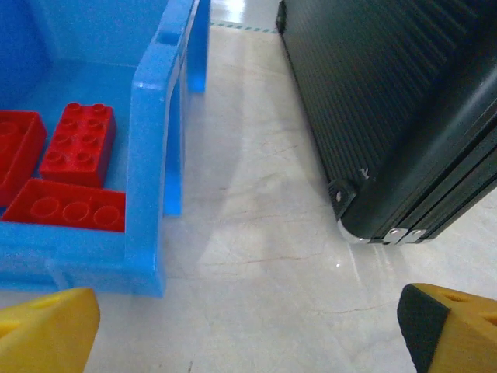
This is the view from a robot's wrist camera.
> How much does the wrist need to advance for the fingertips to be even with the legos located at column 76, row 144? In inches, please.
4.6 in
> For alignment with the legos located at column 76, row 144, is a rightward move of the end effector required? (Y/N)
N
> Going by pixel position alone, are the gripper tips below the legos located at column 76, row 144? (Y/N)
Y
